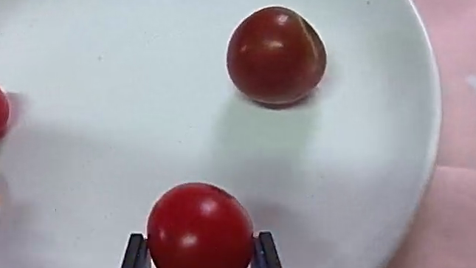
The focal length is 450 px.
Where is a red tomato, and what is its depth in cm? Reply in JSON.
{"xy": [199, 236], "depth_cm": 11.1}
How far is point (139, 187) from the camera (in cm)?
19.1
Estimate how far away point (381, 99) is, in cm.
17.9
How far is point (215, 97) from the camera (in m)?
0.206
